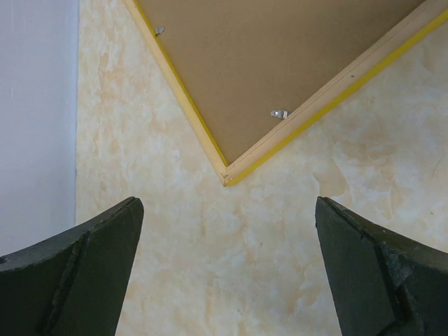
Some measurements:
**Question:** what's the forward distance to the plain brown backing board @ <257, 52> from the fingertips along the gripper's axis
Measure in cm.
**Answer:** 21.4 cm

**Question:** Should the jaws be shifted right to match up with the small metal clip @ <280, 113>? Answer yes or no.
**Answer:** yes

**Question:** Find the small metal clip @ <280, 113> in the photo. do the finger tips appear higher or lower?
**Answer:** lower

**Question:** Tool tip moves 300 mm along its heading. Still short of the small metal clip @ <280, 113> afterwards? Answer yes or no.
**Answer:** no

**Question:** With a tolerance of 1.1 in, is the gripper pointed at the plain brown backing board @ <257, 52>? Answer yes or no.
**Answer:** no

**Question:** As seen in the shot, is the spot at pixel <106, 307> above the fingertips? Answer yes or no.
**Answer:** no

